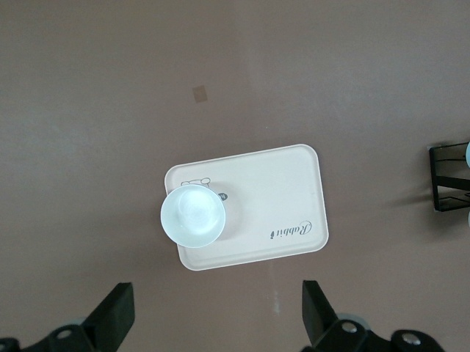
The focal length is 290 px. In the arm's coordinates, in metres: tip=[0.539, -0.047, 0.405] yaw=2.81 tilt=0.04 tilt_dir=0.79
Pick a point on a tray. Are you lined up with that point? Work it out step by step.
Tray: at (269, 191)
Spot straight below the gripper: (236, 184)
Offset right in the image ≈ 0.067 m
Offset up in the image ≈ -0.014 m
Image right, in the arm's axes = (cos(yaw), sin(yaw)) = (cos(2.81), sin(2.81)) = (-0.946, 0.326)
Image up, in the arm's axes = (-sin(yaw), cos(yaw)) = (-0.326, -0.946)
Move = offset right * image right + offset up * image up = 0.067 * (-0.946, 0.326) + (-0.014) * (-0.326, -0.946) = (-0.059, 0.035) m
Goal = tip + move = (0.539, -0.047) + (-0.059, 0.035) = (0.480, -0.012) m
Distance to move = sqrt((-0.059)^2 + 0.035^2) = 0.069 m
Lined up (within 0.02 m)? 0.069 >= 0.02, so no
